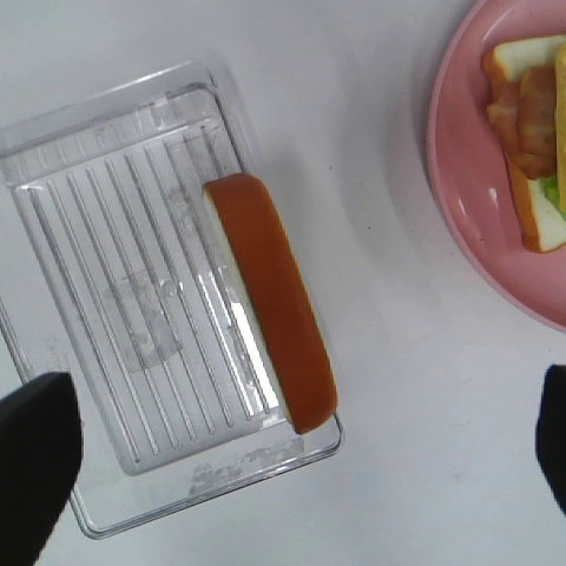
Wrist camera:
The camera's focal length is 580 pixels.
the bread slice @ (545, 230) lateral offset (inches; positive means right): +5
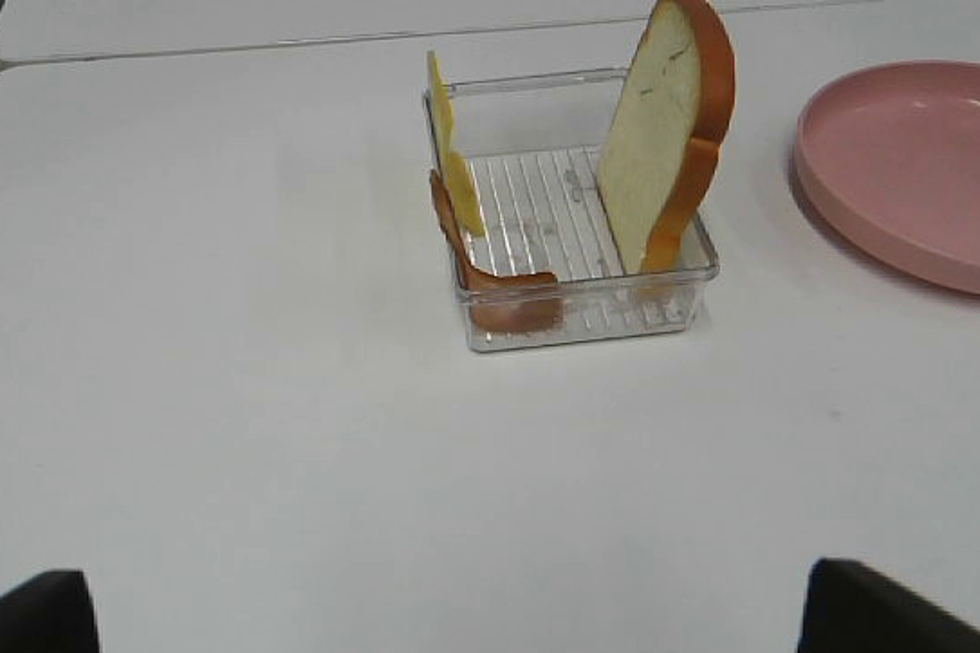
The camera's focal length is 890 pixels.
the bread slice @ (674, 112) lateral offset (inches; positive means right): +5
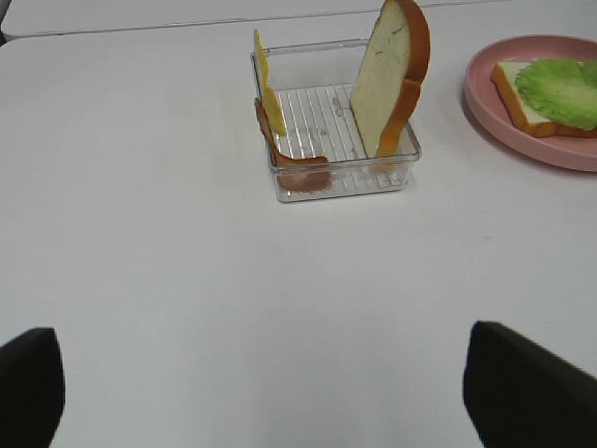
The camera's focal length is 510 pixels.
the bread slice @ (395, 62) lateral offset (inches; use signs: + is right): +5
